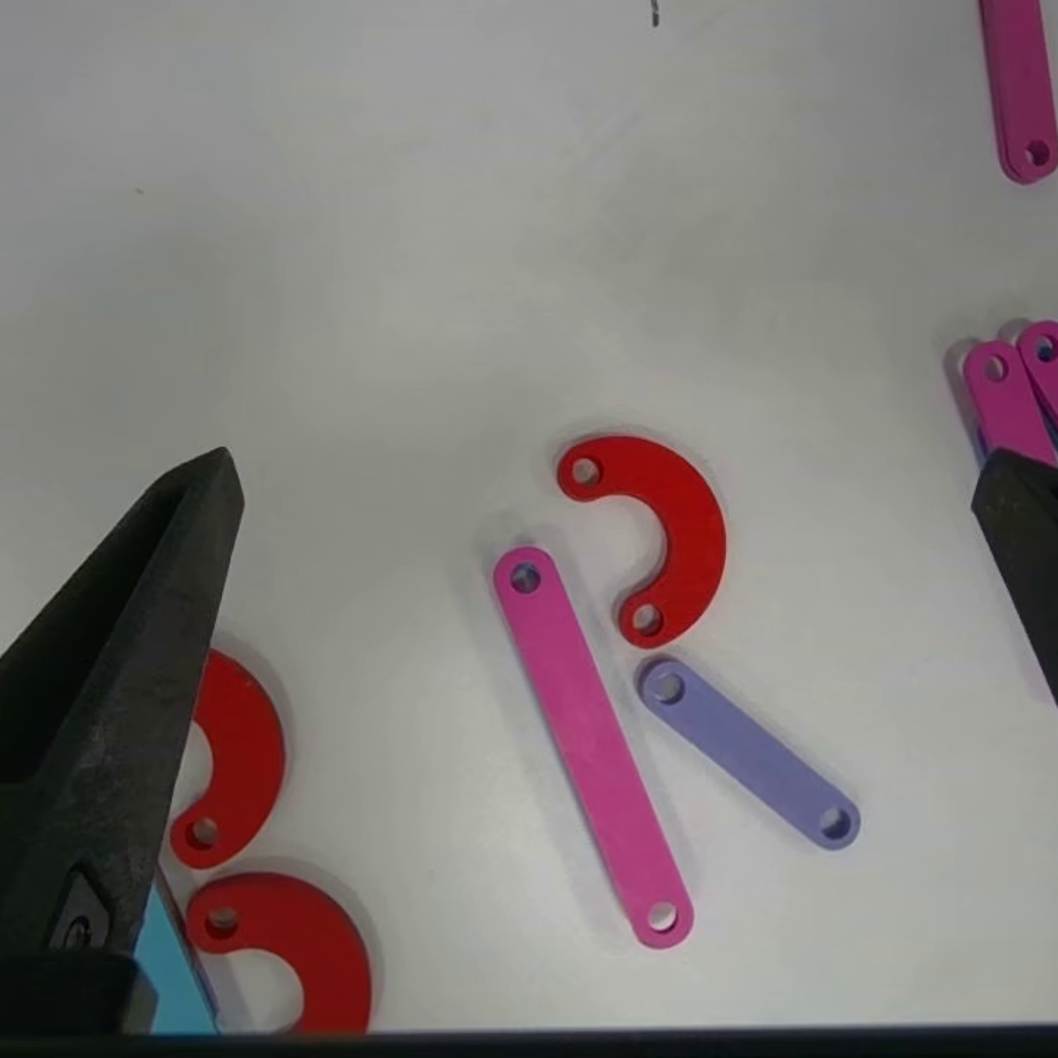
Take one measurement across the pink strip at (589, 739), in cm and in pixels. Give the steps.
Actual size ≈ 13.2 cm
Endpoints: (513, 550), (672, 945)
Size in the image = √((672 - 513)² + (945 - 550)²) = 426 px
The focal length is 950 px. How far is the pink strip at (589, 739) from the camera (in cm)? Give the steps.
Distance from the camera = focal length · actual size / size in the image = 950 · 13.2 / 426 = 29.4 cm
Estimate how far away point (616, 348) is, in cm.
31.0
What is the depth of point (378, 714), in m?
0.29
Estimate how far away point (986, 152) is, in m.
0.33
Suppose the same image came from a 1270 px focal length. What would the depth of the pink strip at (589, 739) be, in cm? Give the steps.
Distance from the camera = focal length · actual size / size in the image = 1270 · 13.2 / 426 = 39.4 cm
